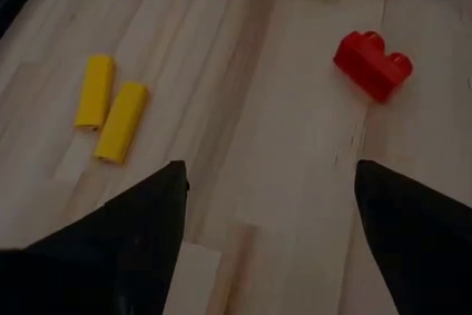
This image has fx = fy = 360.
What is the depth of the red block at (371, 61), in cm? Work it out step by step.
Real size: about 6.3 cm
Edge pixels: (344, 38), (399, 85)
Apparent size = sqrt((399 - 344)^2 + (85 - 38)^2) = 72 px
Depth = focal length * real size / apparent size = 360 * 6.3 / 72 = 31.5 cm
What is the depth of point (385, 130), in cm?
31.8
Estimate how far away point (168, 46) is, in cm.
36.8
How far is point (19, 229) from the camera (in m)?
0.29
